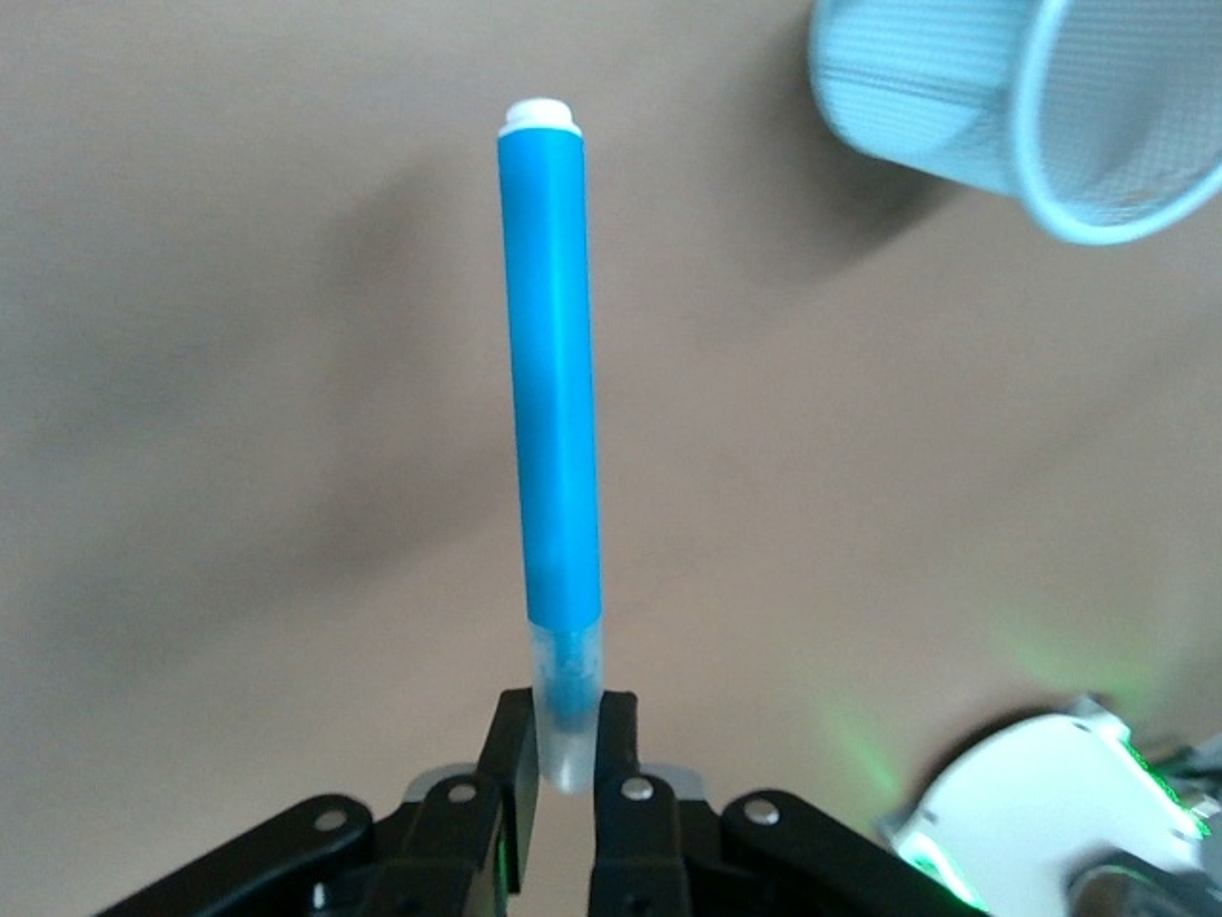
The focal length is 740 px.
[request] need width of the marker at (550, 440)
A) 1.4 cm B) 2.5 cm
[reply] A)
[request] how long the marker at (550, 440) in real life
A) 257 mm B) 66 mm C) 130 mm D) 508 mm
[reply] C)
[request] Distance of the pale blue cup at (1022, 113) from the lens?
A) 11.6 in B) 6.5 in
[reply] B)
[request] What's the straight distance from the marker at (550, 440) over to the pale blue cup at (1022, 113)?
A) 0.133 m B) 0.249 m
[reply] A)
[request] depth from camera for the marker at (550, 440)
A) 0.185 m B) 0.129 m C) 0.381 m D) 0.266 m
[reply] B)
